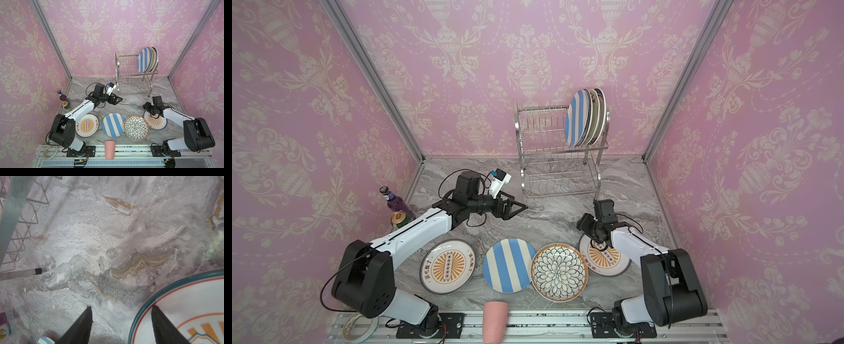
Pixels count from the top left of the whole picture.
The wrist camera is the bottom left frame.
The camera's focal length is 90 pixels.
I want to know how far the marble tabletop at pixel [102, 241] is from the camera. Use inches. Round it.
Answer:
6 inches
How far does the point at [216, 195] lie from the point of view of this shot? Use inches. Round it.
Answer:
3 inches
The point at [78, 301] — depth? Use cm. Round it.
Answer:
19 centimeters
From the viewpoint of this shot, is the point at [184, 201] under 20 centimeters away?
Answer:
yes
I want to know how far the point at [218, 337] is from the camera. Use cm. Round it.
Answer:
8 centimeters
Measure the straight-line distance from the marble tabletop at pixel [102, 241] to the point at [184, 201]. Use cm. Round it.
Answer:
11 centimeters
